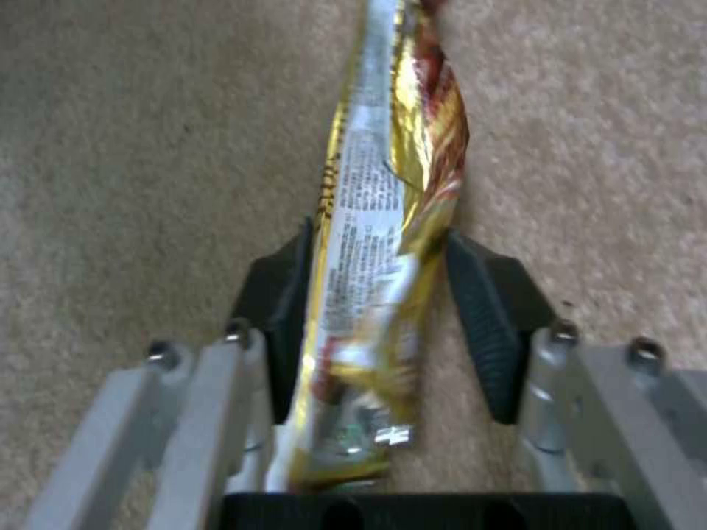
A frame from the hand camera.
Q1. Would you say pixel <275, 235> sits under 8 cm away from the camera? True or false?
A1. false

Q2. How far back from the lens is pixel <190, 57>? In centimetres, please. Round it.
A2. 18

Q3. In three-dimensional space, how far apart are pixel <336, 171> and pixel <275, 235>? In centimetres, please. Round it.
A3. 3

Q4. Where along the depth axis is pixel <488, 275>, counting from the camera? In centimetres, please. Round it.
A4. 10

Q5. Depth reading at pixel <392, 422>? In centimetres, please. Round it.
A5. 13

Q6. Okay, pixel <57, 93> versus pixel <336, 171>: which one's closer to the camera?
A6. pixel <336, 171>

